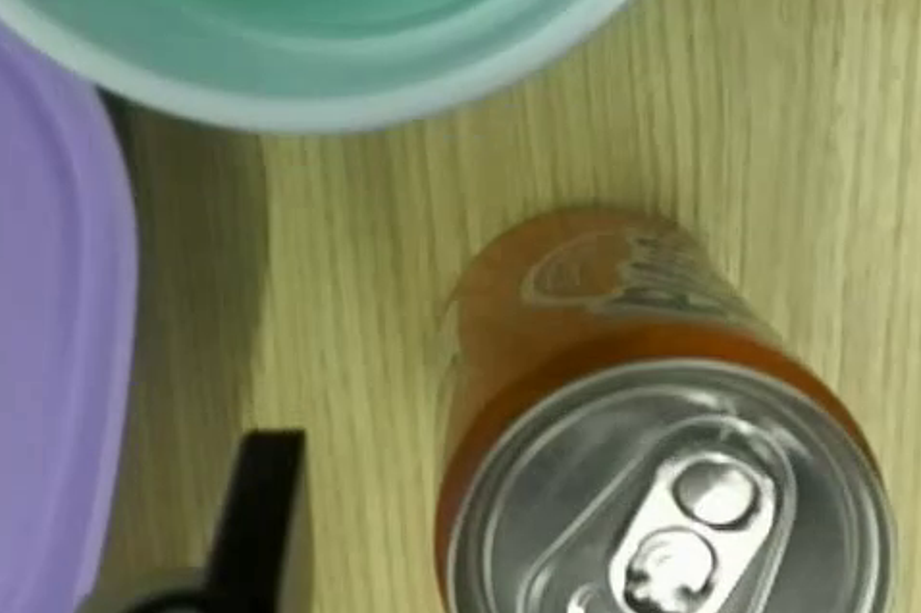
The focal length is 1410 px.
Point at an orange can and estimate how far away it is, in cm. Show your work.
Position in the image: (665, 511)
Edges: (441, 481), (888, 499)
Span in pixels = sqrt((888 - 441)^2 + (499 - 481)^2) = 447 px
Real span: about 5.4 cm
Depth = focal length * real span / span in pixels = 1410 * 5.4 / 447 = 17.0 cm
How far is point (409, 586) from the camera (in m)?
0.284
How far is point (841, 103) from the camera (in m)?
0.260
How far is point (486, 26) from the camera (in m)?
0.154
